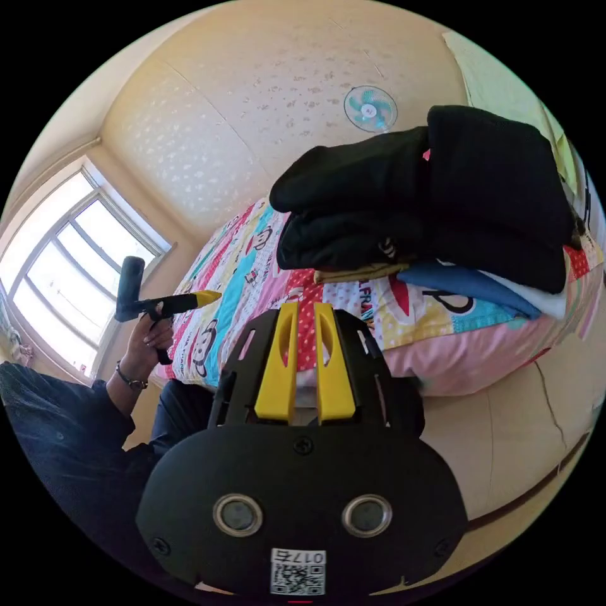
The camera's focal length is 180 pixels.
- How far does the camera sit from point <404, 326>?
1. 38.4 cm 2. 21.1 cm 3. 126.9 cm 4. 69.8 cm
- 2. 21.1 cm
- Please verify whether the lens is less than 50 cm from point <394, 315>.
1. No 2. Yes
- 2. Yes
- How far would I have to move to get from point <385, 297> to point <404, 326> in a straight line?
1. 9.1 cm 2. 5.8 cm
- 2. 5.8 cm
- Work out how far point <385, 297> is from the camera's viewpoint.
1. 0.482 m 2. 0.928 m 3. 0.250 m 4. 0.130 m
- 3. 0.250 m
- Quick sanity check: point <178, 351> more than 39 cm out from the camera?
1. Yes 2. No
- 1. Yes
